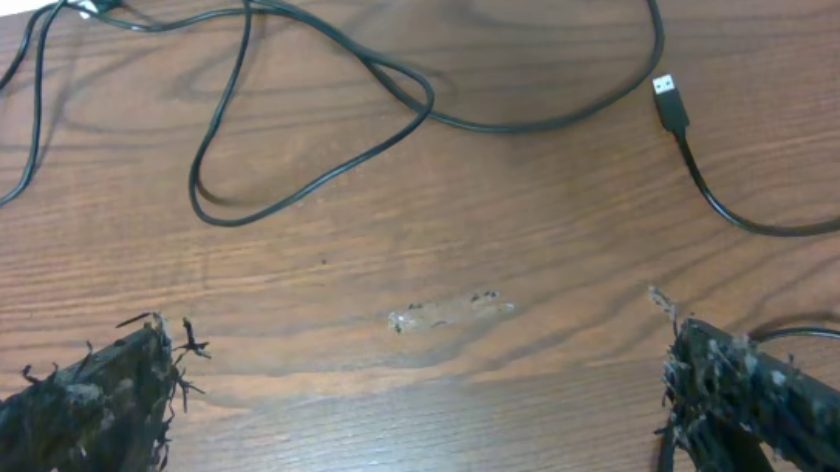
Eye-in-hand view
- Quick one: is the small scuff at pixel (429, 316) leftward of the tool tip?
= No
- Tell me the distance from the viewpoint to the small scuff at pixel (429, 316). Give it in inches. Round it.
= 13
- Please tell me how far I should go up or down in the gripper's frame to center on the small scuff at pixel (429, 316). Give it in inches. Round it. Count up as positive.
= -6
